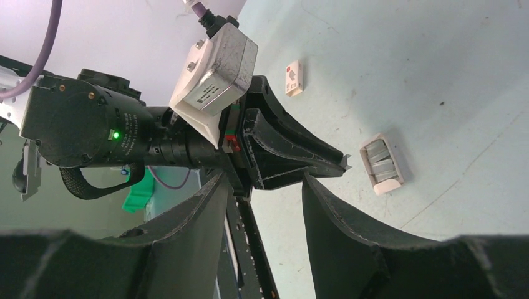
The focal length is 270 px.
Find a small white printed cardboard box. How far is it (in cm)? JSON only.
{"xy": [294, 86], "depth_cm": 43.9}
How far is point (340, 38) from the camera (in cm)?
40.3
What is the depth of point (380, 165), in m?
0.304
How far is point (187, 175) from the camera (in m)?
0.750
